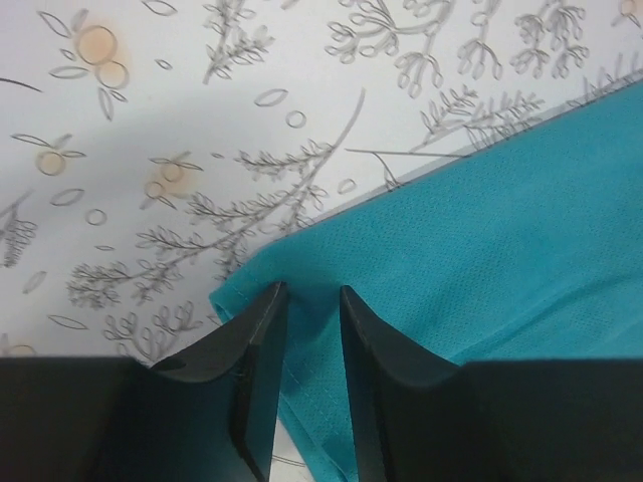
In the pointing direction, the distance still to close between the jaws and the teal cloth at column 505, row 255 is 2 cm.
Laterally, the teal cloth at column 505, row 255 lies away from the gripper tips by 8 cm right.
